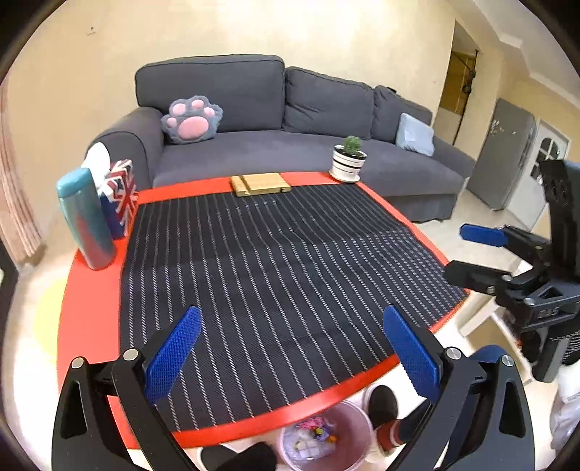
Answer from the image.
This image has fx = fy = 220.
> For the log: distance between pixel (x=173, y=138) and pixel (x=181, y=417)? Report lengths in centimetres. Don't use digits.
One hundred one centimetres.
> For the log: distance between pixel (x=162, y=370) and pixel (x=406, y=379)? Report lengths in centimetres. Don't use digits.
Eighty-five centimetres.
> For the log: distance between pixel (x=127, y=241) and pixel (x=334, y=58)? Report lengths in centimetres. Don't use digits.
One hundred sixty-five centimetres.
